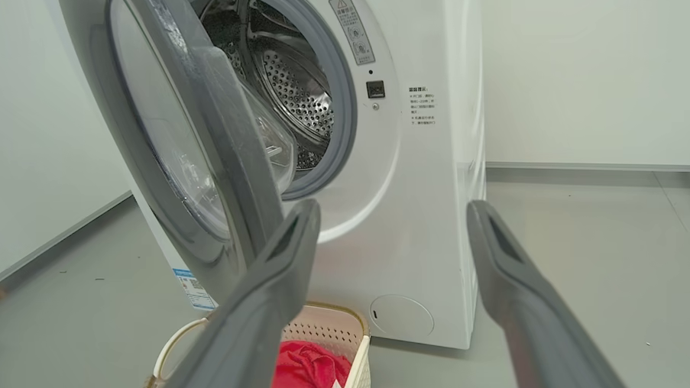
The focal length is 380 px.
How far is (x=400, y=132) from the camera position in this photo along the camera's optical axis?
1.490 feet

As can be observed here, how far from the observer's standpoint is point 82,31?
450 millimetres

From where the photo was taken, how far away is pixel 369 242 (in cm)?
56.2

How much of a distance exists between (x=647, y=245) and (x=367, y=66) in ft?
2.482

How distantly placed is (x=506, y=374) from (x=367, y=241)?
31.3 cm

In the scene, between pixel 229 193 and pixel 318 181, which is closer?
pixel 229 193

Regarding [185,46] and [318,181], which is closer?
[185,46]

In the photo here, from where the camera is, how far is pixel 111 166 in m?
1.106

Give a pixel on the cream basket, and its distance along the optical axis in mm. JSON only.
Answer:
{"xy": [351, 376], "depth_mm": 470}

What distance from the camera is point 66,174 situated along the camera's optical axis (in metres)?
1.013

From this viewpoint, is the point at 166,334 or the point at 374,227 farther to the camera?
the point at 166,334

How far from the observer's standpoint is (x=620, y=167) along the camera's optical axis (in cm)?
97.2

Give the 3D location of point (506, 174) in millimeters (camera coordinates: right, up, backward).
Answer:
(512, 62, -1161)

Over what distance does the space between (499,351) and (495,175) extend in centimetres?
66.7

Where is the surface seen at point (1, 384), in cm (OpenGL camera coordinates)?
(-69.4, -38.6, -79.1)

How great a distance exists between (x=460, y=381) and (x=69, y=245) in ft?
4.281

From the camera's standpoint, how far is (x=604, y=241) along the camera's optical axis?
80.4 centimetres

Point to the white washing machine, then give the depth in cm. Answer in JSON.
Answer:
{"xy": [424, 132], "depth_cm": 43.9}

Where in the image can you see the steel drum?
(286, 85)

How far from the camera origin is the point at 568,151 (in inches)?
39.45
